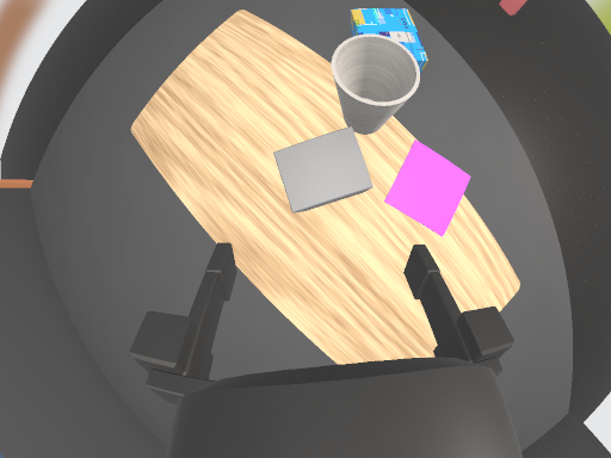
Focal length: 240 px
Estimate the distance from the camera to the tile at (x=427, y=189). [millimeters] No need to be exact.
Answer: Around 242 mm.
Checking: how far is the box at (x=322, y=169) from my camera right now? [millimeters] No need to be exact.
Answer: The box at (x=322, y=169) sits about 183 mm away.
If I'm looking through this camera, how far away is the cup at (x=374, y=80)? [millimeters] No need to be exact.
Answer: It's 201 mm away.
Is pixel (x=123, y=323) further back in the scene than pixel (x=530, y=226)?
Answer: Yep
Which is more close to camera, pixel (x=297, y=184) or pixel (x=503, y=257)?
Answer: Pretty sure it's pixel (x=297, y=184).
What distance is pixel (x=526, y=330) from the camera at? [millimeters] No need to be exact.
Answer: It's about 236 mm away.
